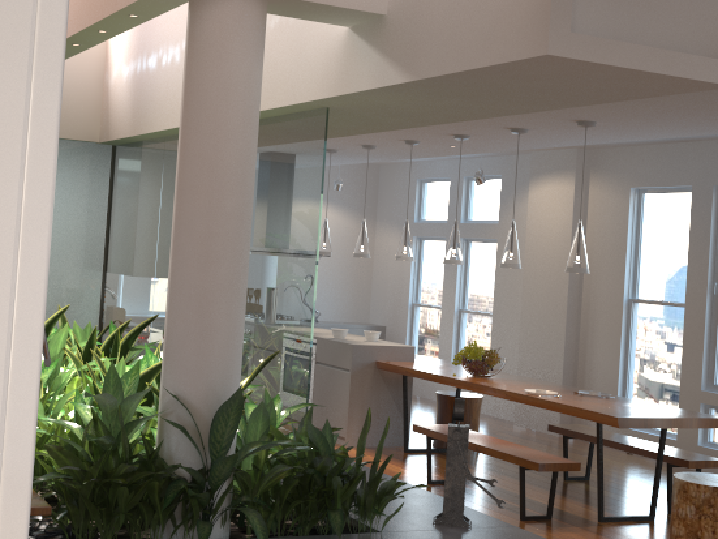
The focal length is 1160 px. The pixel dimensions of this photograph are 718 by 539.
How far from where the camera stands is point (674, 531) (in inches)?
269

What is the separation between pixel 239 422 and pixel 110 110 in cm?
451

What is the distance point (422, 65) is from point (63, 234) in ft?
15.6

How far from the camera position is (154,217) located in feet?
25.9

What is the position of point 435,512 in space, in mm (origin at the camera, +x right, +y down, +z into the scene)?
(356, 1133, 5502)

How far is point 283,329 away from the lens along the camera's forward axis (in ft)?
19.6

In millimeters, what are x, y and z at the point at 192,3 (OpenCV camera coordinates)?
(-684, -1092, 4674)

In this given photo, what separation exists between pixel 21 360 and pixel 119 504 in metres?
3.46

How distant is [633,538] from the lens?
7004mm

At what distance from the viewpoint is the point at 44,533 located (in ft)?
15.0

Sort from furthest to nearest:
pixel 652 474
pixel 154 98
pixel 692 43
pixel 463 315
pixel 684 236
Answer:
pixel 463 315, pixel 684 236, pixel 652 474, pixel 154 98, pixel 692 43

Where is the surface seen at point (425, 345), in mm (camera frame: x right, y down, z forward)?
(760, 868, 13467)

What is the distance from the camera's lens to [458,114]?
223 inches

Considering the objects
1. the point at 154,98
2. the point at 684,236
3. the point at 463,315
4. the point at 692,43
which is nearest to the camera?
the point at 692,43

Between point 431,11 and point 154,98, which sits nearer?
point 431,11

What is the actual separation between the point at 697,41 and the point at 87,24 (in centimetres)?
339

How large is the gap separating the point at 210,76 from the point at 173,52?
282 centimetres

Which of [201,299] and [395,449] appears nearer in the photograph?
[201,299]

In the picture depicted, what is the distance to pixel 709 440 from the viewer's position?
967cm

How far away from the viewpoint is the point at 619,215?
10.6 meters

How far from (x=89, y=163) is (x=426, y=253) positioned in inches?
224

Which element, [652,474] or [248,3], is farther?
[652,474]

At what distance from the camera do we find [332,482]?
4.84 metres
